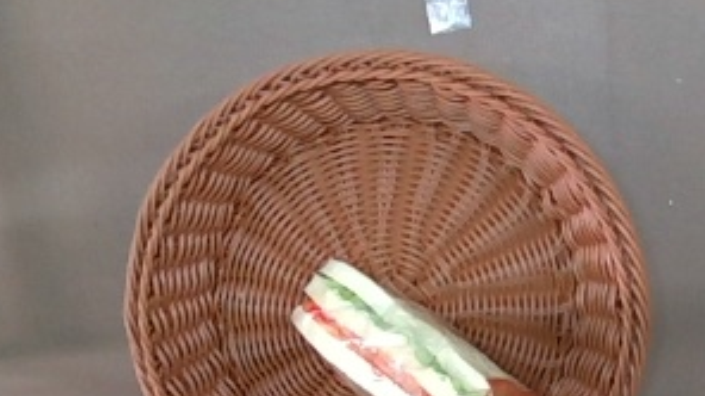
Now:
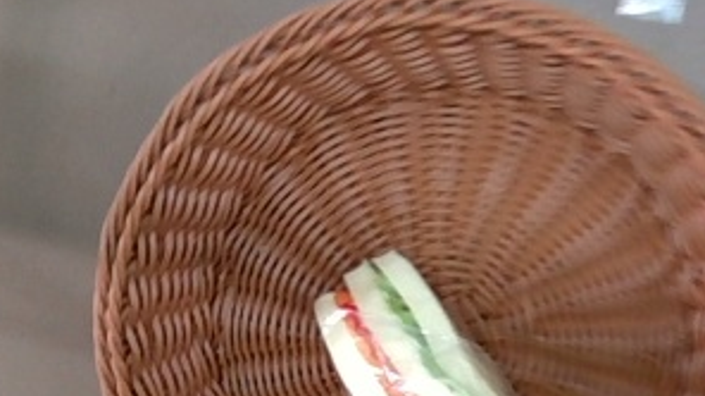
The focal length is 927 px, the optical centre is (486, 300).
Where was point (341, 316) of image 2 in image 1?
[311, 317]
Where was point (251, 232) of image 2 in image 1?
[229, 285]
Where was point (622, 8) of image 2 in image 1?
[433, 29]
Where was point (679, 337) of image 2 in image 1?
[558, 245]
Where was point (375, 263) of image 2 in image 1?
[322, 272]
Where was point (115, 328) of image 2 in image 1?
[157, 384]
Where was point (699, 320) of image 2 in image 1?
[566, 228]
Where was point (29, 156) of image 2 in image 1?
[54, 292]
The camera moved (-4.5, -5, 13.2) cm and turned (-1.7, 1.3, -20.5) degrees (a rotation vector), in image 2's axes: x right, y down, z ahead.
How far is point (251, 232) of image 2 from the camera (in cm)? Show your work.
Same point in image 1: (229, 285)
Lens distortion: small
With the camera's turn undone = (229, 285) rotated by (1.7, -1.3, 20.5) degrees = (233, 164)
Parallax in y = 164 − 232 = -68 px
Pixels from centre = 164 − 300 = -136 px
Depth = (focal length × move down − pixels from centre × move ahead) / parallax = (927 × (-5) − (-136) × 13.2) / (-68) = (-4635 − (-1795.2)) / (-68) = -2839.8 / (-68) = 41.8 cm
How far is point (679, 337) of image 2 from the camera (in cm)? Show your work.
Same point in image 1: (558, 245)
Lens distortion: small
With the camera's turn undone = (558, 245) rotated by (1.7, -1.3, 20.5) degrees = (557, 243)
Parallax in x = 557 − 679 = -122 px
Pixels from centre = 557 − 486 = 71 px
Depth = (focal length × move right − pixels from centre × move ahead) / parallax = (927 × (-4.5) − 71 × 13.2) / (-122) = (-4171.5 − 937.2) / (-122) = -5108.7 / (-122) = 41.9 cm
